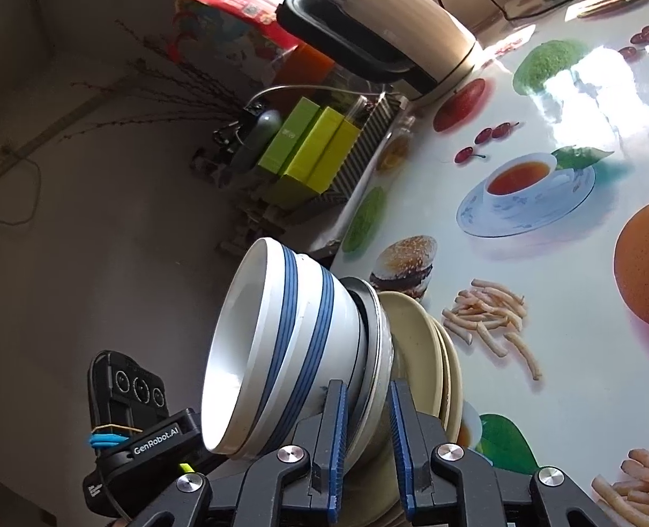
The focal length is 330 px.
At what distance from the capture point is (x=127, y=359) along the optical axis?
24.0 centimetres

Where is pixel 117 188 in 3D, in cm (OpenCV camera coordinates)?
(-71.5, -27.7, 95.7)

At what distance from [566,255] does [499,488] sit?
0.120 metres

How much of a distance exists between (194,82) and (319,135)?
59.7 cm

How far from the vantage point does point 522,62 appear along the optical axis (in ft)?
0.782

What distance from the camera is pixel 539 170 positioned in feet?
0.557

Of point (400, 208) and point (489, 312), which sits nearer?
point (489, 312)

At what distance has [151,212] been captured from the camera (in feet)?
3.289

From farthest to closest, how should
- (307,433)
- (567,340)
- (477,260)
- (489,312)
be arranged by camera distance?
(477,260), (489,312), (567,340), (307,433)

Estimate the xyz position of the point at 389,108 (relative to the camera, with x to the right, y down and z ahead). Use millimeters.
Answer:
(106, -275, 525)

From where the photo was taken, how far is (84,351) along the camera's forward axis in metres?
0.889

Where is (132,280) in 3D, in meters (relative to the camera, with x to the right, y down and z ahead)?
(-0.645, 0.039, 0.971)

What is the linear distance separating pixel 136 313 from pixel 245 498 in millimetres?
1104

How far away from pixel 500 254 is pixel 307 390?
0.134m

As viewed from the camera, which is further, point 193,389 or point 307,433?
point 193,389

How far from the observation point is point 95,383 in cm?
19.6

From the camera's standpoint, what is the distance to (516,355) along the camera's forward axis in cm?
13.2

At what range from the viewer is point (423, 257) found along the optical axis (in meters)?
0.244

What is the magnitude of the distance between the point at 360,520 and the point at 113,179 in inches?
47.11

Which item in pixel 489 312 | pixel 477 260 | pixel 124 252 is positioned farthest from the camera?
pixel 124 252

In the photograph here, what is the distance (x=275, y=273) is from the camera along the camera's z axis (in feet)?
0.412

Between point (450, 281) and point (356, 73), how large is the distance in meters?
0.272

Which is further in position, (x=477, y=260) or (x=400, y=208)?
(x=400, y=208)
